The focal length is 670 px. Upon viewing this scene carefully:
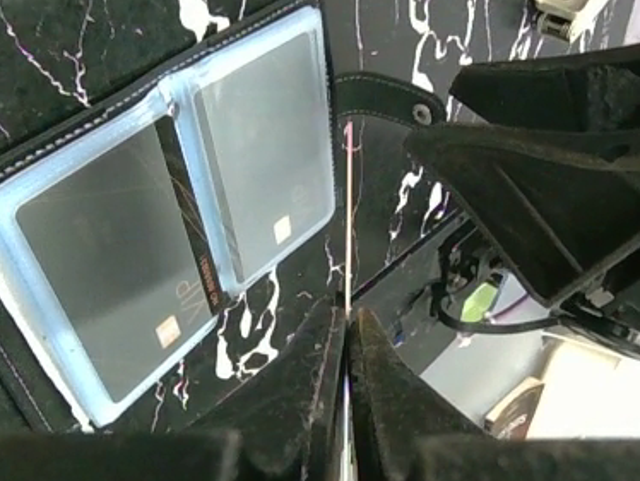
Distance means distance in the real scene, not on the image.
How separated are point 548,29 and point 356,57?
20.4 centimetres

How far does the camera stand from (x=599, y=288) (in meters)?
0.224

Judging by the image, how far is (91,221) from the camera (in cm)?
19.2

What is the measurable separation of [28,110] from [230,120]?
6.5 cm

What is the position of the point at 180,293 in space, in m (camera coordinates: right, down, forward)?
(-0.047, 0.018, 0.233)

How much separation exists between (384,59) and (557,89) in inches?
3.45

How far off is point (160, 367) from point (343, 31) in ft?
0.488

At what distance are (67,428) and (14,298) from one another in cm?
6.5

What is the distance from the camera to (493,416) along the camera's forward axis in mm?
757

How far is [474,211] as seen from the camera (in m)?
0.240

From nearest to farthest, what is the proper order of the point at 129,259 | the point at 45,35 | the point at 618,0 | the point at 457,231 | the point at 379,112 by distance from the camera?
the point at 45,35, the point at 129,259, the point at 379,112, the point at 457,231, the point at 618,0

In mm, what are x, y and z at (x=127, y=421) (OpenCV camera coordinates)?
(-73, 69, 259)

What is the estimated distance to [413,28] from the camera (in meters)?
0.315

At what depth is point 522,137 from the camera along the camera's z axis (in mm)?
223

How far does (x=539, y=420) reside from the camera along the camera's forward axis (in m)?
0.888

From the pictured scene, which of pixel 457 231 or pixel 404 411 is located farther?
pixel 457 231

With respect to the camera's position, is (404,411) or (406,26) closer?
(404,411)

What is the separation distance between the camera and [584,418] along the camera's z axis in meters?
0.862

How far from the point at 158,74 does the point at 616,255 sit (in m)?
0.156

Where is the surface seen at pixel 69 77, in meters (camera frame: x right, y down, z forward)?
(-0.068, -0.044, 0.184)

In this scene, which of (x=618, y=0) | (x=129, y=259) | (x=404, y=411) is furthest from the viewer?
(x=618, y=0)

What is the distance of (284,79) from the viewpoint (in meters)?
0.238

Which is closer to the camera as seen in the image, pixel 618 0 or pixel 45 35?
pixel 45 35
